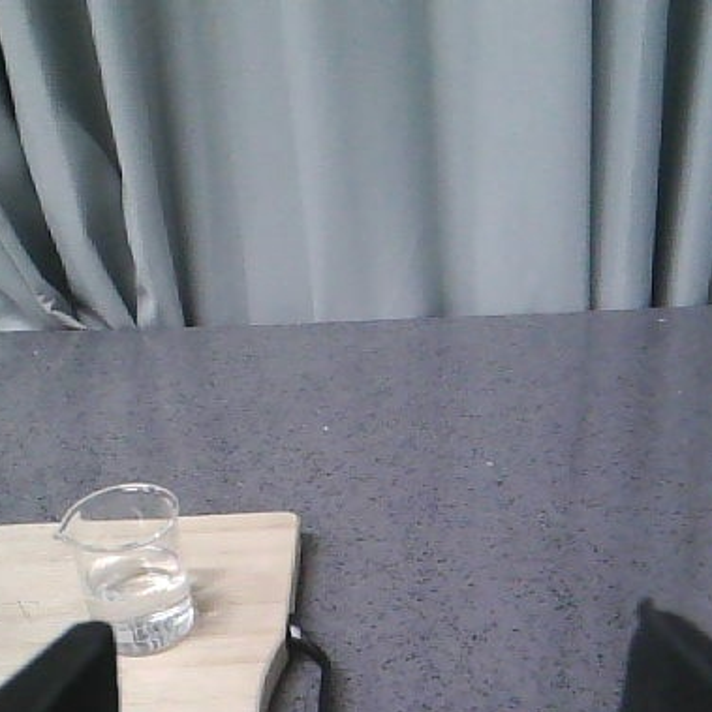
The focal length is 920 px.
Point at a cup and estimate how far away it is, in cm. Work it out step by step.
Location: (121, 530)
Endpoints: (112, 487), (138, 654)
Apparent span = √((138 - 112)² + (654 - 487)²) = 169 px
Actual span ≈ 7.5 cm
Depth = focal length · actual span / apparent span = 920 · 7.5 / 169 = 40.8 cm
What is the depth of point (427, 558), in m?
0.49
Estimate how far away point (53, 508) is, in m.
0.56
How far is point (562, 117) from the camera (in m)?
0.71
